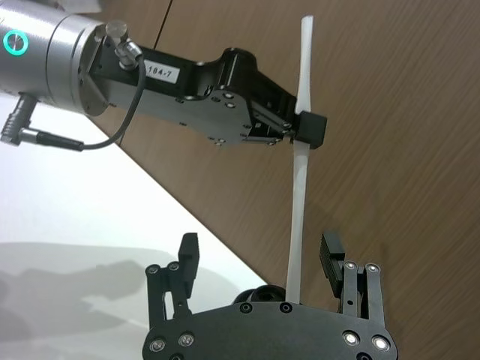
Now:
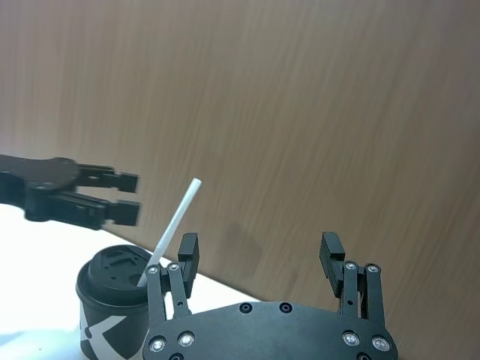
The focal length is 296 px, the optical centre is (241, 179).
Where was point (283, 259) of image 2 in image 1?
[432, 337]
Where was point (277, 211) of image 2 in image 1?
[438, 275]
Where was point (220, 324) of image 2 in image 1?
on the gripper
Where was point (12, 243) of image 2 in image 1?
[135, 239]
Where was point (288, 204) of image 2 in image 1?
[458, 271]
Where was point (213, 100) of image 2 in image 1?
[379, 124]
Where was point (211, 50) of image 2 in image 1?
[390, 65]
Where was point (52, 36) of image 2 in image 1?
[205, 35]
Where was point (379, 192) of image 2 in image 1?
out of view
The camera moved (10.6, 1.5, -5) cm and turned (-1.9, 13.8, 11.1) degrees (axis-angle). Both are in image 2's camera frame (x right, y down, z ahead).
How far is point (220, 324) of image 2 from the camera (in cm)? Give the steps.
Same point in image 1: it moves with the camera, so can't triangulate
Estimated depth ≈ 10.8 cm
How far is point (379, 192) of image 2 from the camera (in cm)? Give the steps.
Same point in image 1: out of view, so can't triangulate
Estimated depth ≈ 39.4 cm
